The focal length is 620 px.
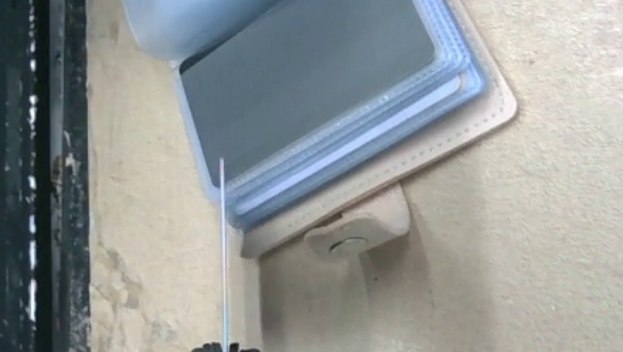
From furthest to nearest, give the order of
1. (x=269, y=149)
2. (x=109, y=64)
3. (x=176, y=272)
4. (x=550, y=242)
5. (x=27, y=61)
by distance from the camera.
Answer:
(x=27, y=61), (x=109, y=64), (x=176, y=272), (x=269, y=149), (x=550, y=242)

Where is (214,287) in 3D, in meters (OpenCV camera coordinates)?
(-0.037, 0.043, 0.231)

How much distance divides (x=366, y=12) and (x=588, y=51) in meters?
0.06

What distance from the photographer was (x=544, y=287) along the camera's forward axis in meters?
0.18

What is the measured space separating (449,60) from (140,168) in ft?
0.44

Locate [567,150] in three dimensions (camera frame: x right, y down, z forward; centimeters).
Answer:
(7.0, -0.7, 18.1)

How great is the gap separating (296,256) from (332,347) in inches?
1.31

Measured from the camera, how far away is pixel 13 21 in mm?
302

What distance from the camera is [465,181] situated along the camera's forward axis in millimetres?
192

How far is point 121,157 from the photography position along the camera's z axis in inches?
10.27

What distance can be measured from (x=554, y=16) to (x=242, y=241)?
0.398 ft

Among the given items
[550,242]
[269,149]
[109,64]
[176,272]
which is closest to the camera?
[550,242]

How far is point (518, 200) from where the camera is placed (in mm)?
185

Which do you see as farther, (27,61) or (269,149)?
(27,61)

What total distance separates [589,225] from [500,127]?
3.7 centimetres

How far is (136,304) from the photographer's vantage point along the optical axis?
248 mm

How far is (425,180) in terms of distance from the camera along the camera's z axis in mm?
198

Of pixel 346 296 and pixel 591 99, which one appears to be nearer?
pixel 591 99

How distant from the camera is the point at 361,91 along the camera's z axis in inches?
7.55

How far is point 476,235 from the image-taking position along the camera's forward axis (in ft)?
0.62

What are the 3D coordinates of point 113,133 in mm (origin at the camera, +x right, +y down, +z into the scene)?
(-87, -19, 265)

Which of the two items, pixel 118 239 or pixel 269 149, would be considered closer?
pixel 269 149

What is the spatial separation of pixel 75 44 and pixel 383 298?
0.614 ft
